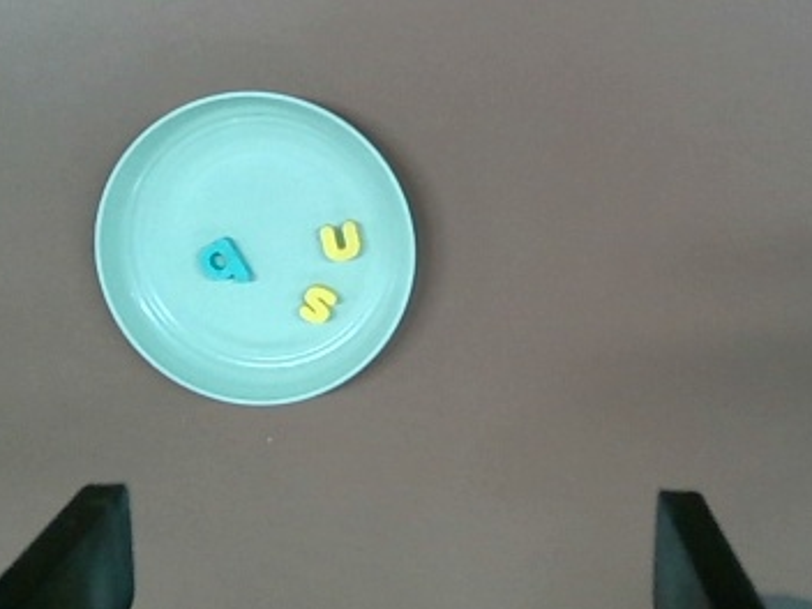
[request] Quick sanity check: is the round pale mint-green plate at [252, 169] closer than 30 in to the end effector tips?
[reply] Yes.
